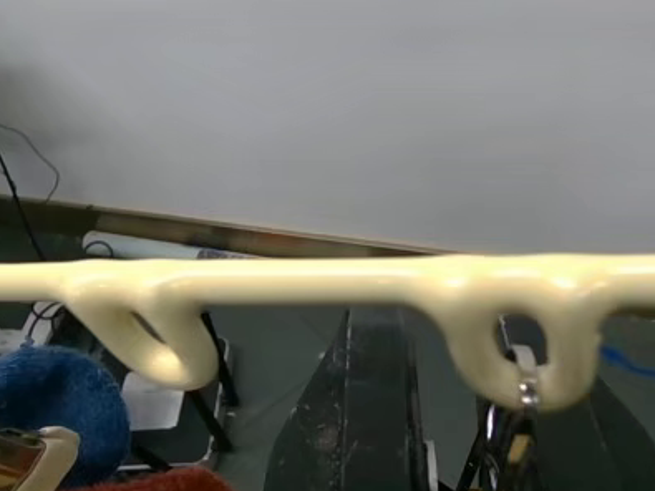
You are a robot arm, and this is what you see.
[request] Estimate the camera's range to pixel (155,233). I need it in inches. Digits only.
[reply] 50
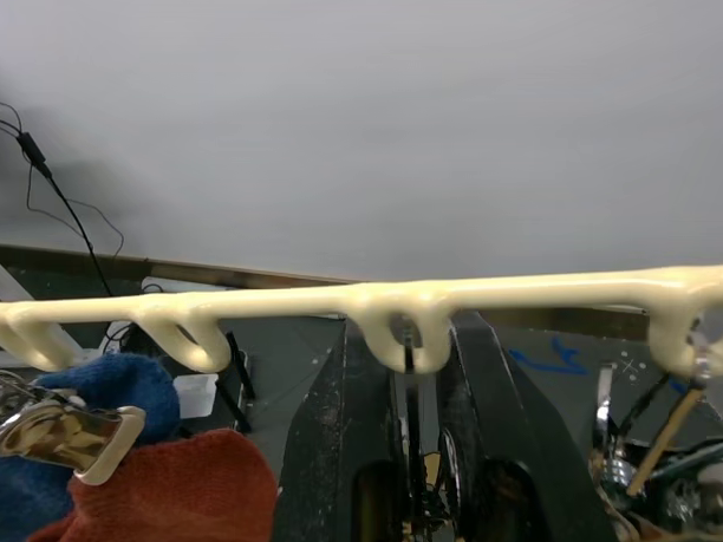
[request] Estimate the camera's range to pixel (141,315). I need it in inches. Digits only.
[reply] 3
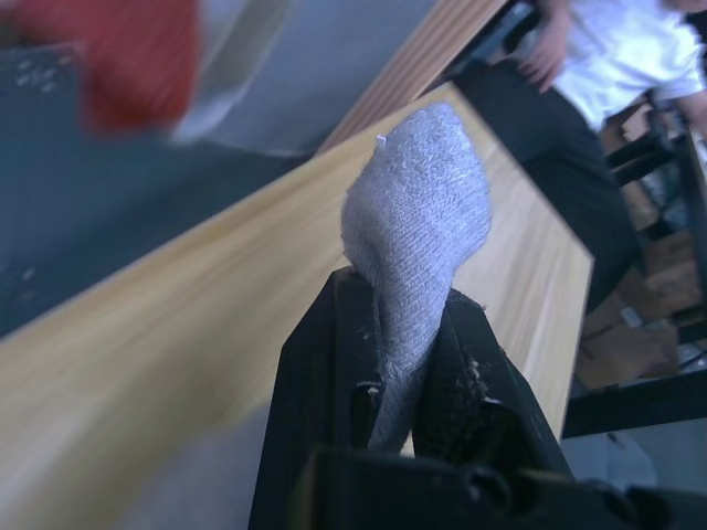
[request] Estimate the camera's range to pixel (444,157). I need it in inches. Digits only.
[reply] 3
